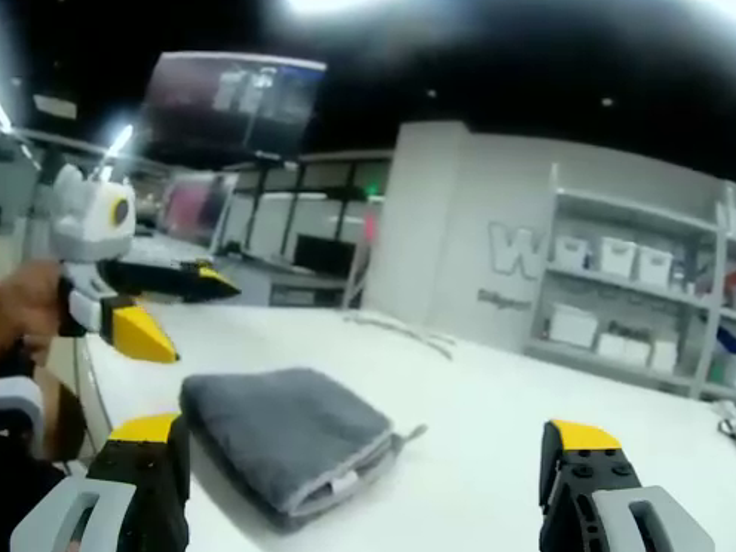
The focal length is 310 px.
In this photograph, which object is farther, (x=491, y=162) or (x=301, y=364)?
(x=491, y=162)

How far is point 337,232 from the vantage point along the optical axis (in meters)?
4.07

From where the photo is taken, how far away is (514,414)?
50.6 centimetres

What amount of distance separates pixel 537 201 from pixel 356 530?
9.814ft

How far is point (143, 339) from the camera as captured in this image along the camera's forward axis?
15.4cm

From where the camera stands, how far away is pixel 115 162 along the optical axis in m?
4.09

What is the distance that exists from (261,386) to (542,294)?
8.925 ft

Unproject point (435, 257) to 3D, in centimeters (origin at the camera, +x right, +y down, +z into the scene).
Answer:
(61.7, -16.9, 284.4)

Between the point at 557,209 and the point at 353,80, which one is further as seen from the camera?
the point at 353,80

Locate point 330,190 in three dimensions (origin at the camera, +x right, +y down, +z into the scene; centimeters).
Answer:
(-51.1, -116.9, 420.1)

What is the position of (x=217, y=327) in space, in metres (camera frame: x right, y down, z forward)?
(-0.338, 0.115, 0.649)

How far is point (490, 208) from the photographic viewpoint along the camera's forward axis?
2787 mm

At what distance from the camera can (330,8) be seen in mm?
1806

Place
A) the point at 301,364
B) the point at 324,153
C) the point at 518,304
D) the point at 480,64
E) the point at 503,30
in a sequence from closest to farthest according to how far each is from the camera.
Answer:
the point at 301,364 < the point at 503,30 < the point at 480,64 < the point at 518,304 < the point at 324,153

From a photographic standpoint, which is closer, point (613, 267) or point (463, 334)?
point (613, 267)

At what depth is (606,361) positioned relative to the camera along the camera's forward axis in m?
1.76

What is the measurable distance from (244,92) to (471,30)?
1.99 metres

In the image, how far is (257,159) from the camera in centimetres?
82.2

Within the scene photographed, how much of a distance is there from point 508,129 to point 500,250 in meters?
1.25

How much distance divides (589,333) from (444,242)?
1538mm

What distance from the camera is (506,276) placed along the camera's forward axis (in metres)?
2.67

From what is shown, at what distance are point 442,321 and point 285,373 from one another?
2712 mm

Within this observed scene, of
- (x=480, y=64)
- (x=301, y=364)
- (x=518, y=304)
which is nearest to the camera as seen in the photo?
(x=301, y=364)
